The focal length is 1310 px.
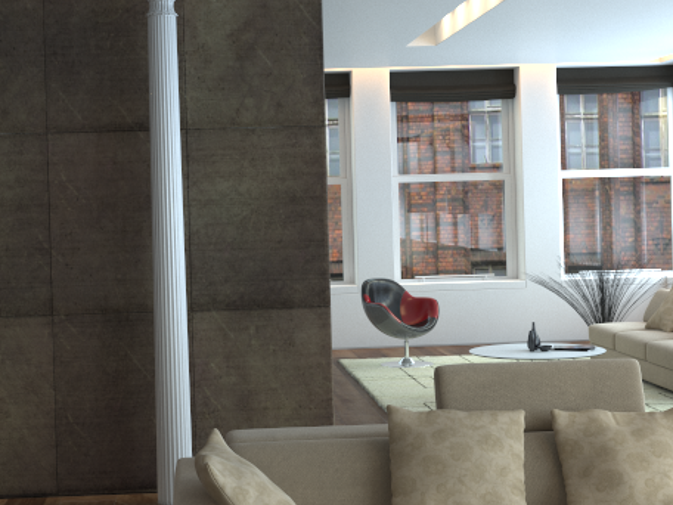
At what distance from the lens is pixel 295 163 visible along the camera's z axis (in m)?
7.26

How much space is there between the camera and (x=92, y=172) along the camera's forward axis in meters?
7.13

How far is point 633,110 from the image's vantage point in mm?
14802

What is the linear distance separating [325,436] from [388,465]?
286mm

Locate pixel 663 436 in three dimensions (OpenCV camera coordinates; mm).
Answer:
(1183, 665, 4865)

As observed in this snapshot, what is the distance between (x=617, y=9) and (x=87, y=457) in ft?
18.0

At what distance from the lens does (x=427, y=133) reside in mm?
14562

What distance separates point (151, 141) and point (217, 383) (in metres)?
1.40

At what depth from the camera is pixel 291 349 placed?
23.9 feet

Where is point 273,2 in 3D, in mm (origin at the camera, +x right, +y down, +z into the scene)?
(-348, -1387, 7212)

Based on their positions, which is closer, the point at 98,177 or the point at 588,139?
the point at 98,177

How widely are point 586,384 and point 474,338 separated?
9.29 metres

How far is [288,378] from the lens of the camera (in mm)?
7294

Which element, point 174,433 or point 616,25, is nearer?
point 174,433

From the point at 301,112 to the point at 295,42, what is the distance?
395 mm

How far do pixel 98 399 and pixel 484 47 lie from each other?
6501mm

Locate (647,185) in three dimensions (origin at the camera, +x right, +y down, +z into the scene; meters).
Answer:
(3.45, -0.75, 14.81)

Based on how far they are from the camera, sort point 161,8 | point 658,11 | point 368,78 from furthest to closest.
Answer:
point 368,78 → point 658,11 → point 161,8

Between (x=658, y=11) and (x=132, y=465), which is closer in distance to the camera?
(x=132, y=465)

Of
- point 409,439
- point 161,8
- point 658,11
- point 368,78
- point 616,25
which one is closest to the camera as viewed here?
point 409,439

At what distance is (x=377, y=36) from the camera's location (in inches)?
443

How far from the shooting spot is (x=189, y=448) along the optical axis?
699 cm

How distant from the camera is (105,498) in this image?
712 cm
